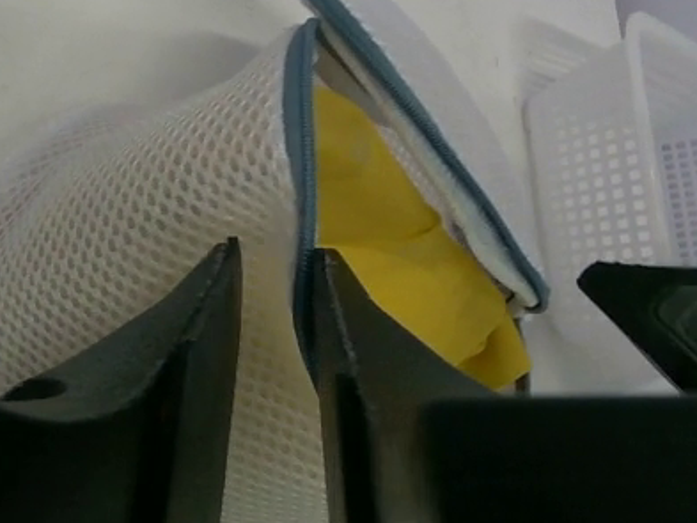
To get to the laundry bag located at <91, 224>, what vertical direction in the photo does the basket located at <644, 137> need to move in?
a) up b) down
b
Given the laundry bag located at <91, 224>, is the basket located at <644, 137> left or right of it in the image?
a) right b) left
a
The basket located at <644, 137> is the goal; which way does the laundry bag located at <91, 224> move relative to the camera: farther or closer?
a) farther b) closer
a
